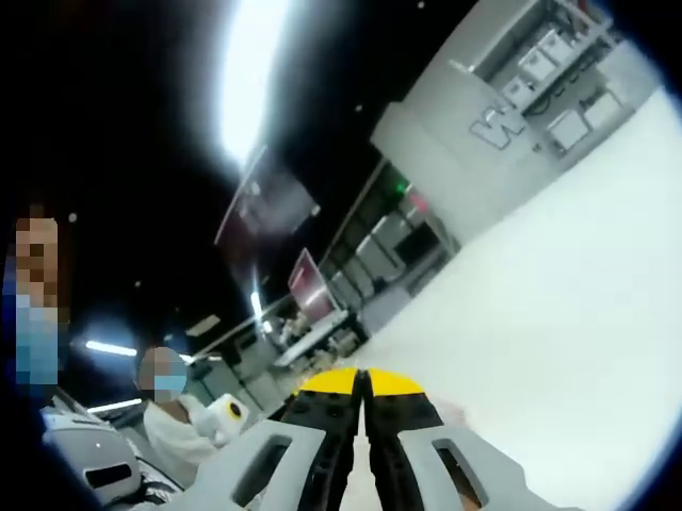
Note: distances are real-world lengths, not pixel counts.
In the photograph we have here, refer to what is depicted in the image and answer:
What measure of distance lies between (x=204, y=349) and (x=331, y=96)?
211.76 inches

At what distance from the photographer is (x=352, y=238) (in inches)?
197.86

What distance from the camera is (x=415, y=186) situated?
2875 millimetres

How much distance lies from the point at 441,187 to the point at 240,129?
236.2 cm

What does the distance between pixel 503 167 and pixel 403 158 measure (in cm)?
134.8

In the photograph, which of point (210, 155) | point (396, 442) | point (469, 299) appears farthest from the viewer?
point (210, 155)

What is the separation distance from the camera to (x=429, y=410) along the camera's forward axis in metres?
0.07

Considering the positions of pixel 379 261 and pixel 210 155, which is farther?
pixel 379 261

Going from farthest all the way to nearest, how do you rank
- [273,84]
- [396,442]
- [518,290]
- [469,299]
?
1. [273,84]
2. [469,299]
3. [518,290]
4. [396,442]

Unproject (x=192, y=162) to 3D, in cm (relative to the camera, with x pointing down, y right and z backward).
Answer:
(-106.0, -169.1, -167.1)

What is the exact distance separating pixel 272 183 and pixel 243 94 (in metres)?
1.20

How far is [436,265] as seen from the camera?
264.7 cm

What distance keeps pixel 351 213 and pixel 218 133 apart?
336.6 cm

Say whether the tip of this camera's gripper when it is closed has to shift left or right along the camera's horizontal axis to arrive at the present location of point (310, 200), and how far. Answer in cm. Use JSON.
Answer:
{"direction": "left", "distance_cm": 15.4}

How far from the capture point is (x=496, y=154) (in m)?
2.06

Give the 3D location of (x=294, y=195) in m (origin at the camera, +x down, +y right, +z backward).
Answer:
(-0.227, -0.202, -0.684)

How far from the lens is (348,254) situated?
528.9 cm

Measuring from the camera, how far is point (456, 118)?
7.130ft

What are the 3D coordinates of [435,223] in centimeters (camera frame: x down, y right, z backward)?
(-56.0, 103.3, -281.7)

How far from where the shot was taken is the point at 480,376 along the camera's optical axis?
20.4cm

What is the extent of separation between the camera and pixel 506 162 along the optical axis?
6.610ft

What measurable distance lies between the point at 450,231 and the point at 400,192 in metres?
1.39

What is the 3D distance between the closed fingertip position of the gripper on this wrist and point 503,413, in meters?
0.13

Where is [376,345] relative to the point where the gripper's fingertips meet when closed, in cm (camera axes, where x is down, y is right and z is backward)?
(18.4, 4.7, -51.3)

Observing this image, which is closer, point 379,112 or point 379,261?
point 379,112

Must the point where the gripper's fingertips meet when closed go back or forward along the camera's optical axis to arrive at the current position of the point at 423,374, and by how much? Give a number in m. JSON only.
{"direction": "forward", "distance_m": 0.175}

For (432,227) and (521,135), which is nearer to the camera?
(521,135)
